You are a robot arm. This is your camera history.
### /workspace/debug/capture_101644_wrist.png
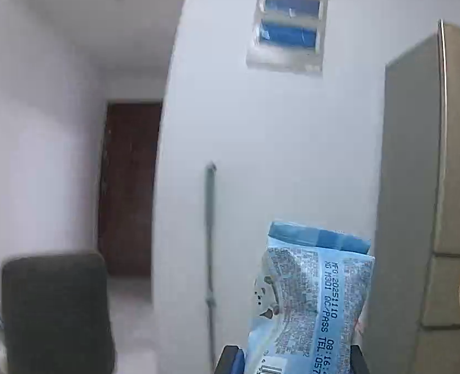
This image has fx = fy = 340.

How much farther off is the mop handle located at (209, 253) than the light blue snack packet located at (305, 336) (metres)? 1.26
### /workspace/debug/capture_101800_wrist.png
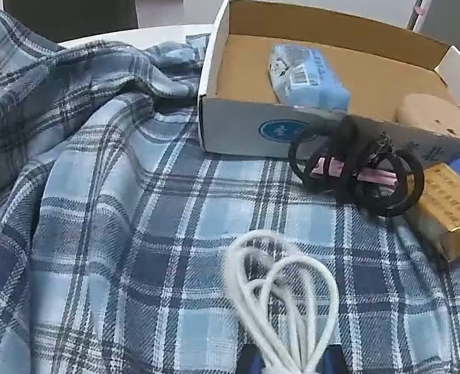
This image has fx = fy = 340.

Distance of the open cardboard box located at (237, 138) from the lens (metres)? 0.19
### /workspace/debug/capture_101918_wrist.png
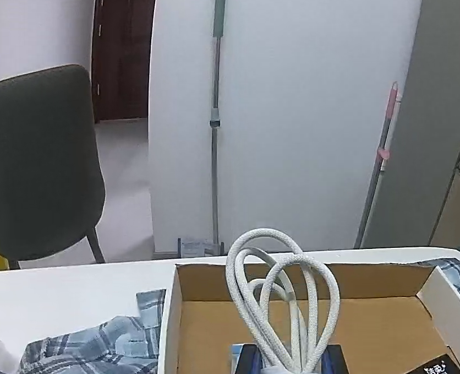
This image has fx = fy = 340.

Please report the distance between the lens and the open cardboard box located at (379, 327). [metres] 0.25
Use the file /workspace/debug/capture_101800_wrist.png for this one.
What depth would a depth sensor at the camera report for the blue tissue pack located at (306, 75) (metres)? 0.21
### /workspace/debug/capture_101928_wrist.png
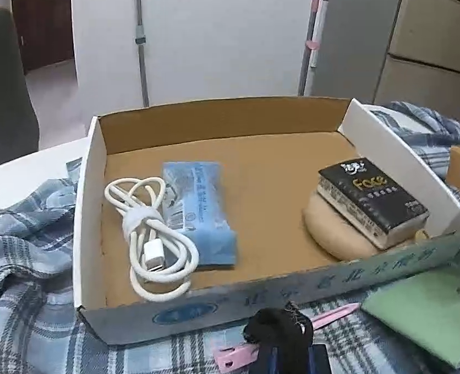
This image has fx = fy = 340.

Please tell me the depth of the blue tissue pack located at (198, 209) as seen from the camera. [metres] 0.19
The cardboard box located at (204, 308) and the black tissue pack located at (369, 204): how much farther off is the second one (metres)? 0.04
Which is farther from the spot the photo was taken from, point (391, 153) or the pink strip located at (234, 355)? point (391, 153)
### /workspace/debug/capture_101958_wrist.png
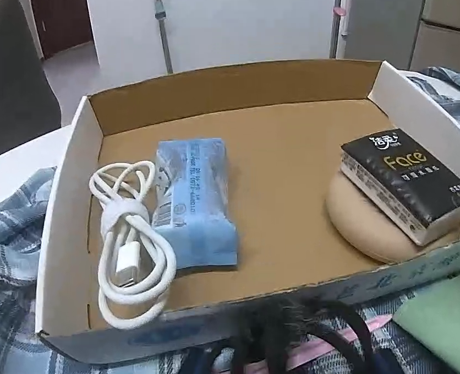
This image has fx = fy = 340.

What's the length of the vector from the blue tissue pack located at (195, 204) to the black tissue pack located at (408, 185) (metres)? 0.10
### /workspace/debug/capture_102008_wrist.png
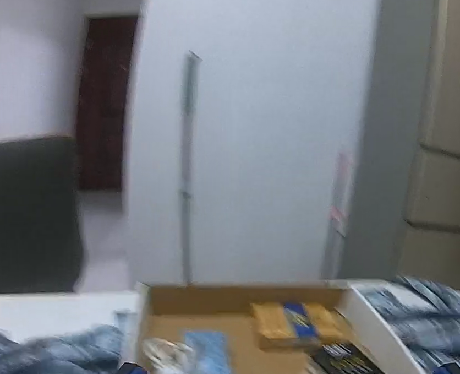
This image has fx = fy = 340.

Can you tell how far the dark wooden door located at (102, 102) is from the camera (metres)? 3.71
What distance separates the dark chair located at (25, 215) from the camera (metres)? 0.85
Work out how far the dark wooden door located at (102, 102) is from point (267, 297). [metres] 3.87
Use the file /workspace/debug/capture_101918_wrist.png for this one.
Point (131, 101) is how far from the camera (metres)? 3.73
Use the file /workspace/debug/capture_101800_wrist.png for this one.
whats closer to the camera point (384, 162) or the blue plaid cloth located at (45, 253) blue plaid cloth located at (45, 253)
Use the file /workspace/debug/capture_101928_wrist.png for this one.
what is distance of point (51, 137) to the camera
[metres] 2.03
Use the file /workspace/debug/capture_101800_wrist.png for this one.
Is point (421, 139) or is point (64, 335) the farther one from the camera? point (421, 139)
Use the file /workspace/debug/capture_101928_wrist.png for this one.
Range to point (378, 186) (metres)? 0.20
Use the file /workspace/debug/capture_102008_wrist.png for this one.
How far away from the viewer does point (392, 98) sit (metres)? 1.12
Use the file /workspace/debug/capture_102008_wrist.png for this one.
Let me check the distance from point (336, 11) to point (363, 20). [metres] 0.13
